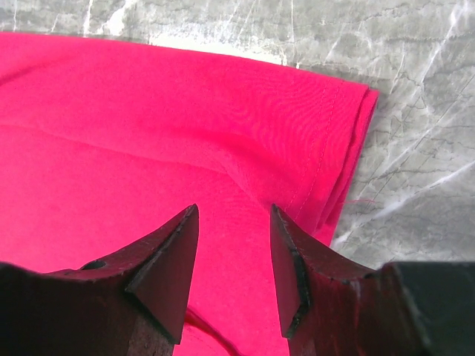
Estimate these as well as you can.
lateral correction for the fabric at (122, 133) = left
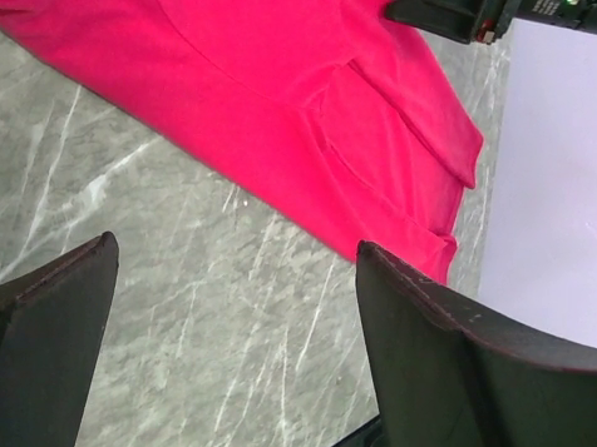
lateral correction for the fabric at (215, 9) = left
